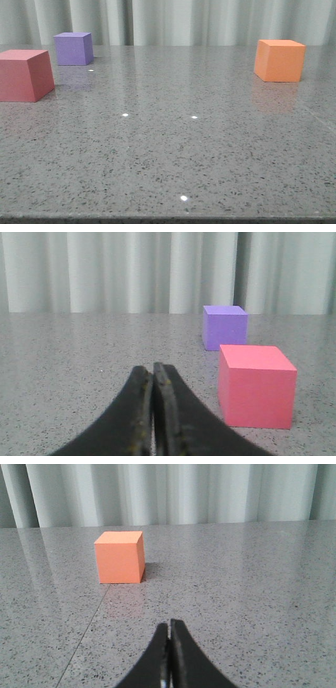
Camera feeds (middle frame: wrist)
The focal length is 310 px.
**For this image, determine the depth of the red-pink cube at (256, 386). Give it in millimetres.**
285

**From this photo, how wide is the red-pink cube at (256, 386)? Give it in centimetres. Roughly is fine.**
8

